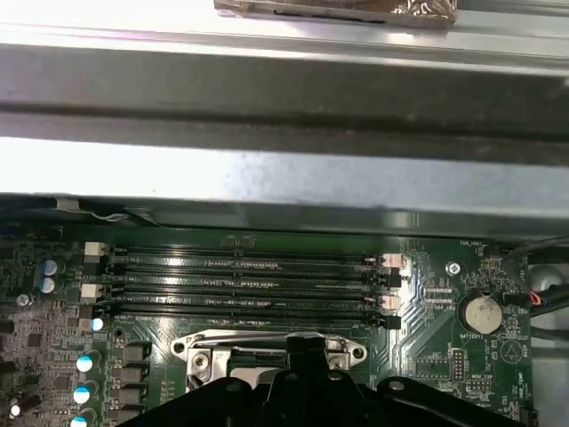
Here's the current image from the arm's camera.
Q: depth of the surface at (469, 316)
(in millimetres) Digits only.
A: 185
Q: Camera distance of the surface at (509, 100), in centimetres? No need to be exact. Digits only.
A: 4
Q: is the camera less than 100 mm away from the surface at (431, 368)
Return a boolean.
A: false
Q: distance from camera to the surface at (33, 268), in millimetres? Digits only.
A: 185
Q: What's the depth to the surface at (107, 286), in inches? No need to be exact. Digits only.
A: 7
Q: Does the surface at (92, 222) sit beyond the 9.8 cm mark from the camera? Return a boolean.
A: true
